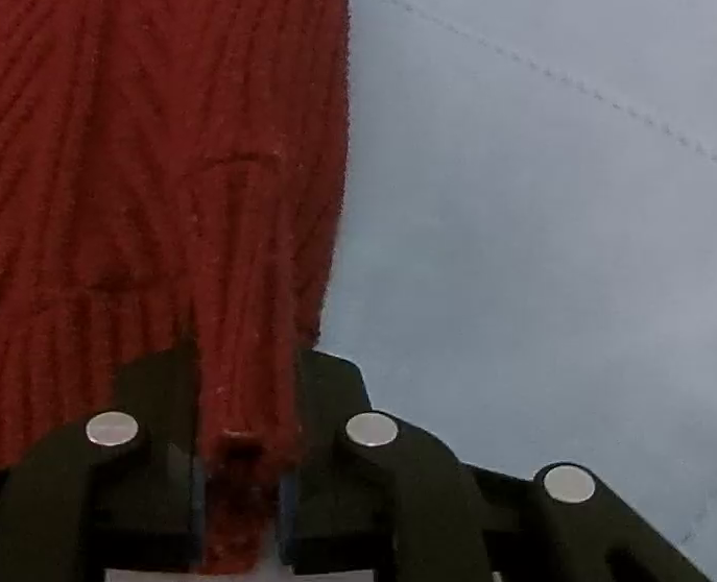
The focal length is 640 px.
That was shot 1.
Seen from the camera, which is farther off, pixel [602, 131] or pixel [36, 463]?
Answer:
pixel [602, 131]
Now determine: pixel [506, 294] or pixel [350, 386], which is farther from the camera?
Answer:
pixel [506, 294]
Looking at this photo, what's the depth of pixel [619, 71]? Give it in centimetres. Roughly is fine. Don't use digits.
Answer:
seventeen centimetres
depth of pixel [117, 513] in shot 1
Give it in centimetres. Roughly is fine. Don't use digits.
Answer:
seven centimetres
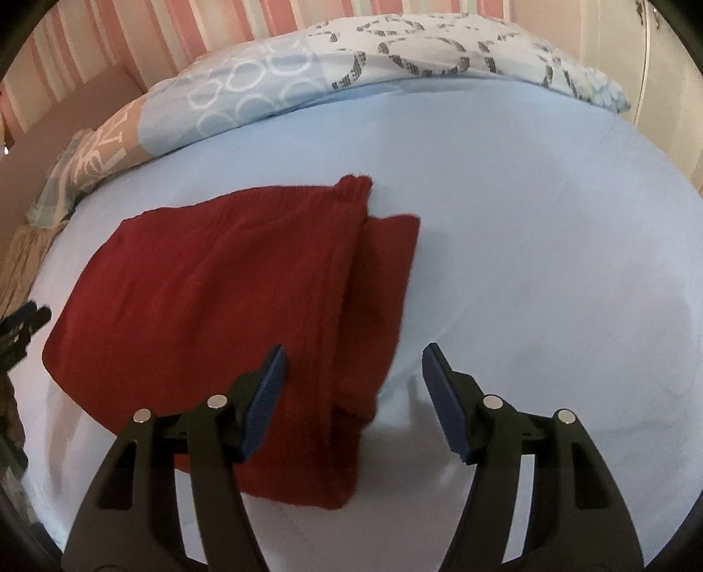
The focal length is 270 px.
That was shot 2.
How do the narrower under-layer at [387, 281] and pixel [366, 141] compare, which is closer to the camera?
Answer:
the narrower under-layer at [387, 281]
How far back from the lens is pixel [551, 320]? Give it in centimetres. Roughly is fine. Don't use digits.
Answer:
fifteen centimetres
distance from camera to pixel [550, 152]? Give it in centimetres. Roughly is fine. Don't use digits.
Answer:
twenty-five centimetres
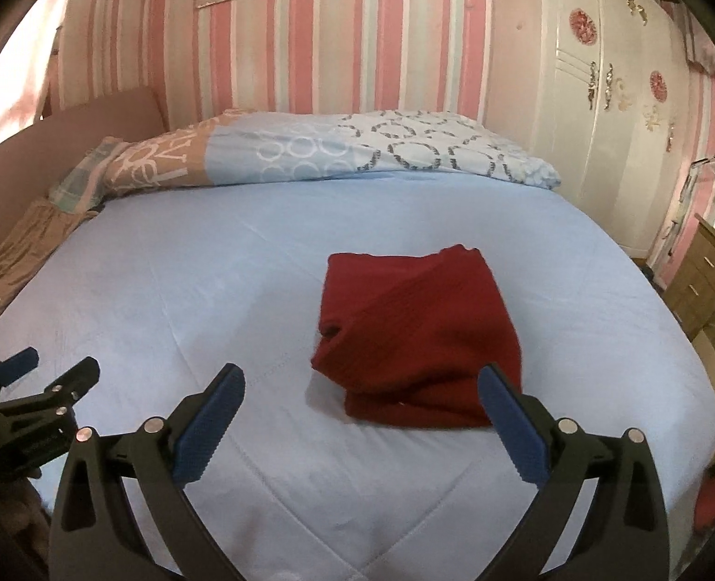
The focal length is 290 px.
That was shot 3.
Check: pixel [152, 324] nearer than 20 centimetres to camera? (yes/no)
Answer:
no
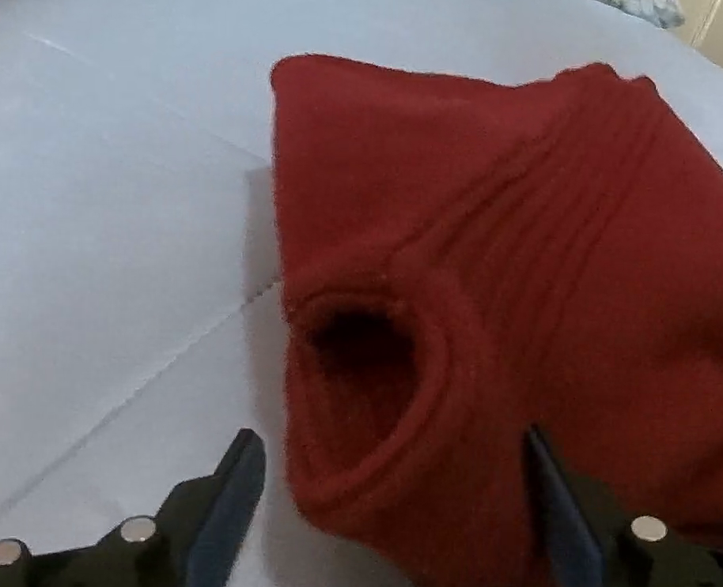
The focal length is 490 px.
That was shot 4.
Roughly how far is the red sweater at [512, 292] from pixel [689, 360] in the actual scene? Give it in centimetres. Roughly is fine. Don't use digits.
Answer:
seven centimetres
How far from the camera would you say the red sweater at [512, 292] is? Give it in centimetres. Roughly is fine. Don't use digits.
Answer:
thirteen centimetres
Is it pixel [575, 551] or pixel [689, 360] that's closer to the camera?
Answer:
pixel [575, 551]
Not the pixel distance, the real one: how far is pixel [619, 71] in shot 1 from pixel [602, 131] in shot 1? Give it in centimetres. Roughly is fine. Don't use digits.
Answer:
two centimetres
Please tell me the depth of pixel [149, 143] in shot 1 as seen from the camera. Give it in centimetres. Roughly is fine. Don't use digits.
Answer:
sixteen centimetres
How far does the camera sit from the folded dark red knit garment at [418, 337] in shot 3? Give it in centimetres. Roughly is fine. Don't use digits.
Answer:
twenty-nine centimetres
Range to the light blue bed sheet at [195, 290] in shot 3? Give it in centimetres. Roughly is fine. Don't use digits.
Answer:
forty-three centimetres
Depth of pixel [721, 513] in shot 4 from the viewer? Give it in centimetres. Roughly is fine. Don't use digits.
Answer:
twelve centimetres
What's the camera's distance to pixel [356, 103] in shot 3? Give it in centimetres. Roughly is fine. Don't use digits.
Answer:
one hundred forty-eight centimetres
